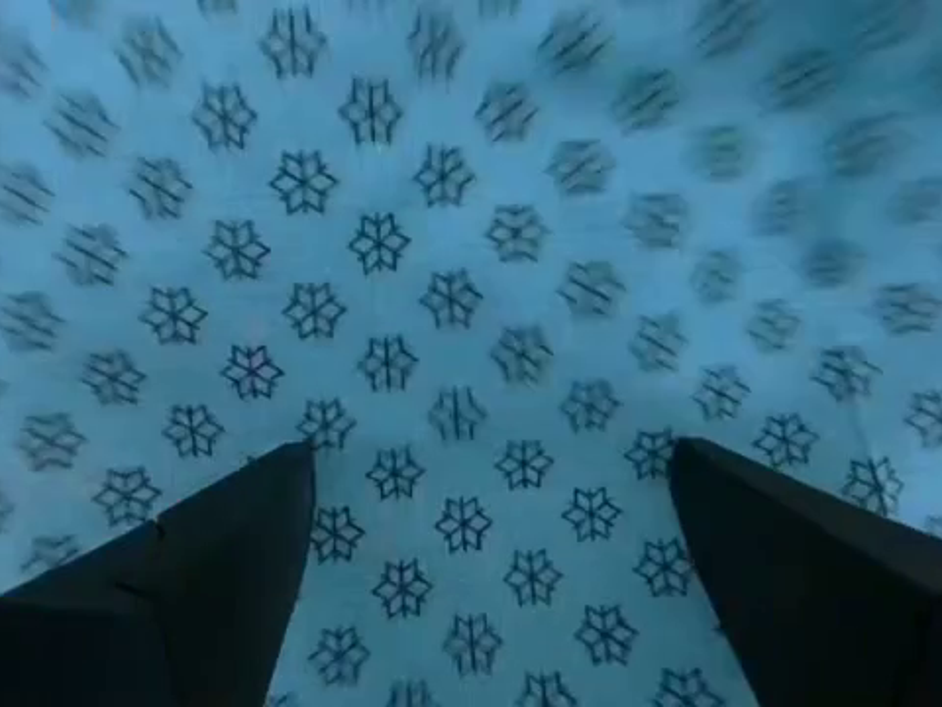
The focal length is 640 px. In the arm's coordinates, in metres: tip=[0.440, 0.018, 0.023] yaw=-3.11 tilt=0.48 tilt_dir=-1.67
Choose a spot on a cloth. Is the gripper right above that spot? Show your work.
Cloth: at (491, 242)
Spot straight below the gripper: (491, 462)
Error right in the picture ≈ -0.001 m
Error up in the picture ≈ 0.037 m
Picture right, in the arm's axes = (cos(yaw), sin(yaw)) = (cos(-3.11), sin(-3.11)) = (-1.000, -0.032)
Picture up, in the arm's axes = (-sin(yaw), cos(yaw)) = (0.032, -1.000)
Move = error right × picture right + error up × picture up = -0.001 × (-1.000, -0.032) + 0.037 × (0.032, -1.000) = (0.002, -0.037) m
New position = tip + move = (0.440, 0.018) + (0.002, -0.037) = (0.442, -0.019) m
Distance to move = √(0.002² + (-0.037)²) = 0.037 m
Lined up (within 0.02 m)? 0.037 ≥ 0.02, so no
